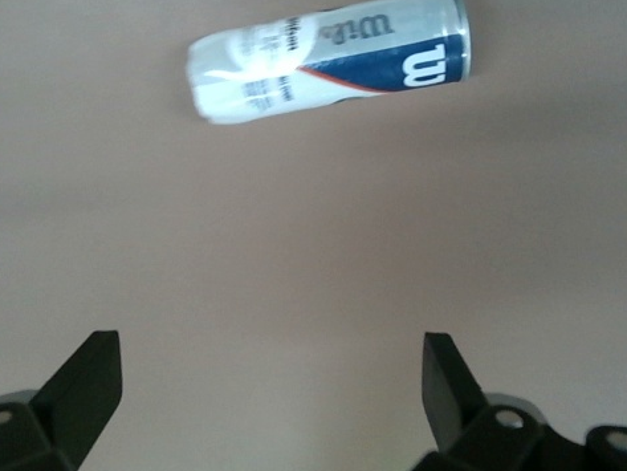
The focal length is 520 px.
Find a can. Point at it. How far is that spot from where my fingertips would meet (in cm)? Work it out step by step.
Where the fingertips would meet: at (271, 361), depth ≈ 16.4 cm
Can: at (398, 43), depth ≈ 37.7 cm
Forward = object depth - fingertip depth = 37.7 - 16.4 = 21.3 cm
Right of the fingertips ≈ 8.0 cm
Down from the fingertips ≈ -15.4 cm
Straight-line distance = √(forward² + right² + down²) = √(21.3² + 8.0² + (-15.4)²) = 27.5 cm
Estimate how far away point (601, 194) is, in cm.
47.7
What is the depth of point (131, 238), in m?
0.517
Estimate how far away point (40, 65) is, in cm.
46.7
